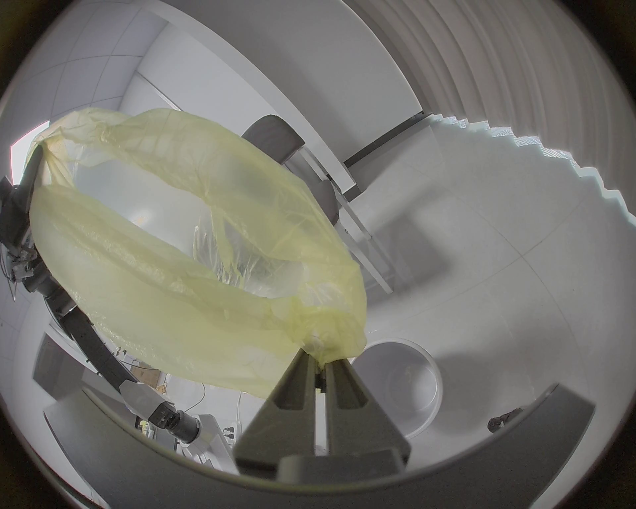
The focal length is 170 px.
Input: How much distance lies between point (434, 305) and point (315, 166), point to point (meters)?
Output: 0.722 m
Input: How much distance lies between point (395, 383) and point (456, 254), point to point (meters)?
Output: 0.520 m
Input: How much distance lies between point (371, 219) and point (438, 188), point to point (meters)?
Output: 0.438 m
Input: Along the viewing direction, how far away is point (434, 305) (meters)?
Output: Maybe 0.523 m.
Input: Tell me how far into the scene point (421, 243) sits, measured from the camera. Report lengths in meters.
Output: 0.703 m, roughly.
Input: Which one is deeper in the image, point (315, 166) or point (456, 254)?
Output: Point (315, 166) is further away.
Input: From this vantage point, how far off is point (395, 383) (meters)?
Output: It's 0.450 m away.
